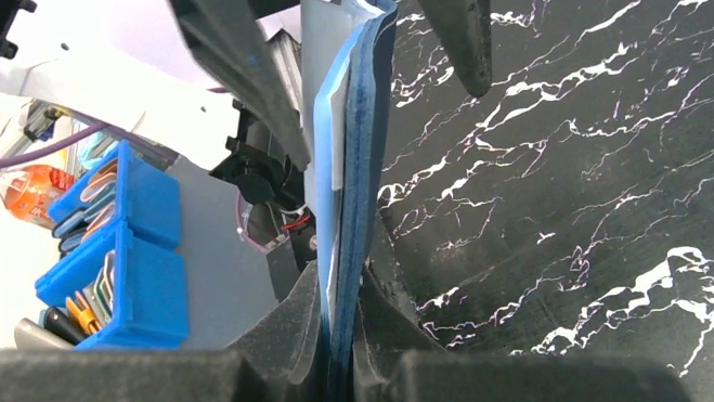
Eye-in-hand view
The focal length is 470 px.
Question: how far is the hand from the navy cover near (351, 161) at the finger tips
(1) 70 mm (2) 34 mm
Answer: 1

